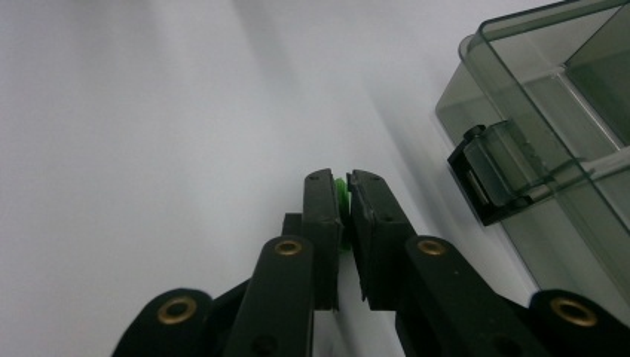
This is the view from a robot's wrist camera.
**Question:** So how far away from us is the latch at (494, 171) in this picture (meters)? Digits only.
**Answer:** 0.092

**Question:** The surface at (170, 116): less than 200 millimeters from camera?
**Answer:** Yes.

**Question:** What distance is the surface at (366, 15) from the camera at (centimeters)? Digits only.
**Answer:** 15.4

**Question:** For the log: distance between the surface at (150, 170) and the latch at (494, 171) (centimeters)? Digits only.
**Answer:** 11.6

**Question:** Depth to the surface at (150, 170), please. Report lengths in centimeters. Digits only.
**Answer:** 12.0

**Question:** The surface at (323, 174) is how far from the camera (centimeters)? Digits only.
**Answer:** 9.6

